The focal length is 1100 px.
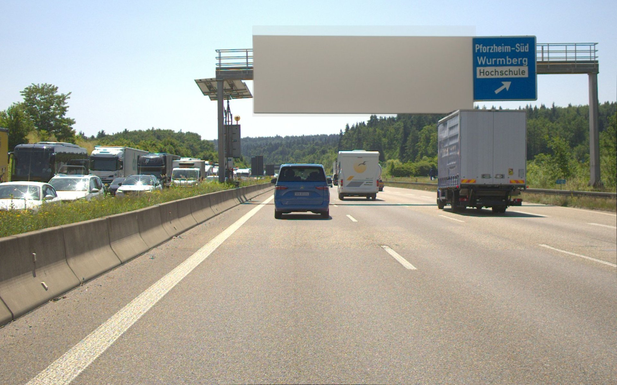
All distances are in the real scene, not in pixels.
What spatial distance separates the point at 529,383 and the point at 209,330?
362 centimetres

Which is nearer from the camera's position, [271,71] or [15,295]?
[15,295]

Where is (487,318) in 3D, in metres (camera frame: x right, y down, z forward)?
(1.85, 1.32, 11.22)

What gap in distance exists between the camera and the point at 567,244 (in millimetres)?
22734

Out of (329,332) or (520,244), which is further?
(520,244)

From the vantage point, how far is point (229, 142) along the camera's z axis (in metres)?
60.0

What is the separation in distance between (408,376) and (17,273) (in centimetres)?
524

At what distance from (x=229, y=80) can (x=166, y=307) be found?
160 ft

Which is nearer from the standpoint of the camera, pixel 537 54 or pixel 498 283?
pixel 498 283

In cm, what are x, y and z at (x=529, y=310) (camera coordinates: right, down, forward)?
(242, 132, 1198)

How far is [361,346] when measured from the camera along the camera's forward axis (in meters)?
9.46

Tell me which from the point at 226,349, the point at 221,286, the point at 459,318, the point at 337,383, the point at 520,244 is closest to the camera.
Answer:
the point at 337,383

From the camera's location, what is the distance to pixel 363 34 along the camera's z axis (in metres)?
60.0

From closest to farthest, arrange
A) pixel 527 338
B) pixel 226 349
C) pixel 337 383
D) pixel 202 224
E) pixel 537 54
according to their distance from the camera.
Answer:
1. pixel 337 383
2. pixel 226 349
3. pixel 527 338
4. pixel 202 224
5. pixel 537 54

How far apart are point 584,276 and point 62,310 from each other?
7734mm

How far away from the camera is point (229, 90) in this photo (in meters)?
60.2

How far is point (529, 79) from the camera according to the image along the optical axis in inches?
2355

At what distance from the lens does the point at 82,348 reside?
30.9 ft

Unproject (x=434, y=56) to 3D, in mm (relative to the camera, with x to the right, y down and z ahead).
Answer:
(6954, -7160, 59829)

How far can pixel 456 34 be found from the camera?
196 feet

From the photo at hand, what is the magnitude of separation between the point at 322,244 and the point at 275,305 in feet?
33.9

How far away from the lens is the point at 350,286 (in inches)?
569

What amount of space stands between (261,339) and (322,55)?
50762 millimetres
